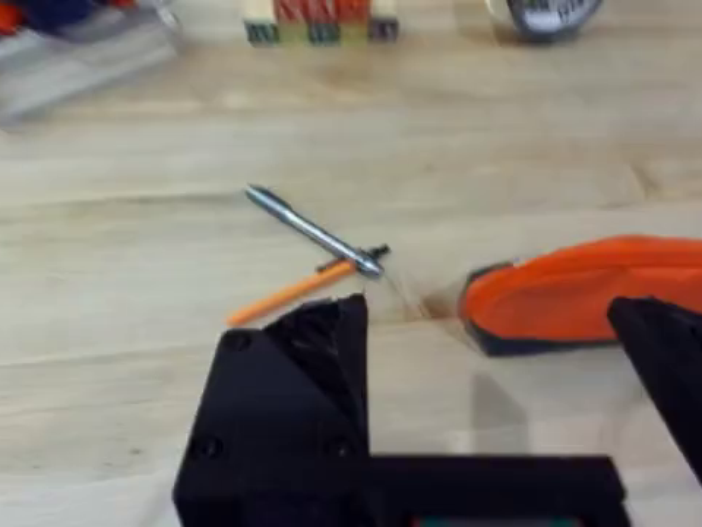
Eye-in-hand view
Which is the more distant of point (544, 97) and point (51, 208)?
point (544, 97)
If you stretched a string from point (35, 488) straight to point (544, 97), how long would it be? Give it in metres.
approx. 0.552 m
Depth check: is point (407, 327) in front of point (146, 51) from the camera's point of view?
yes
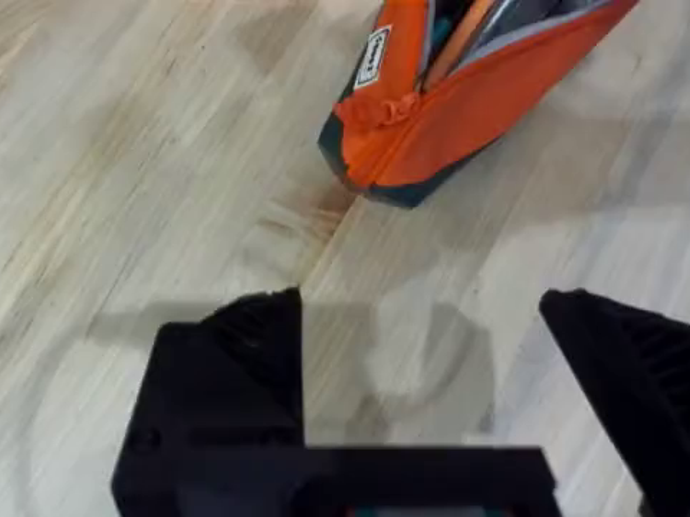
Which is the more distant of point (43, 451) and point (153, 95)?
point (153, 95)
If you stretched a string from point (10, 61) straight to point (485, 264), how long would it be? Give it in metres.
approx. 0.325 m
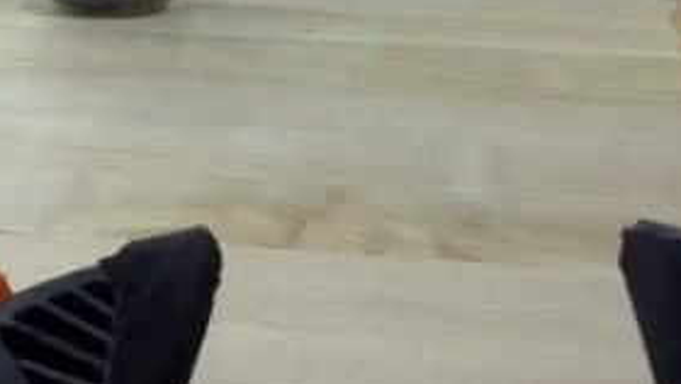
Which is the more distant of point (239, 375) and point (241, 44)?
point (241, 44)
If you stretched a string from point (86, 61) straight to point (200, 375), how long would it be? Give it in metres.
approx. 0.254 m
